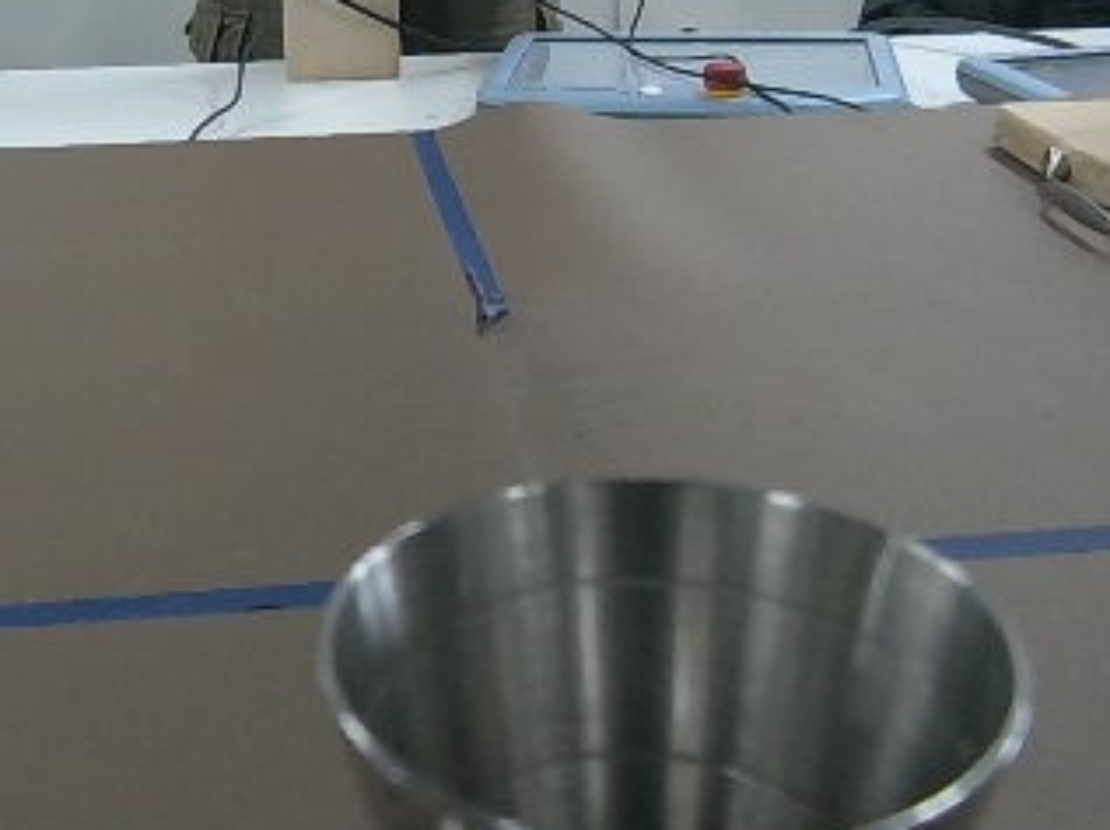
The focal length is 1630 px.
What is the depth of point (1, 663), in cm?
32.8
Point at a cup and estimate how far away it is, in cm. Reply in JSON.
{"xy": [677, 733], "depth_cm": 14.1}
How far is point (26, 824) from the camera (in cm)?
28.0
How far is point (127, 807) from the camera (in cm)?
28.3
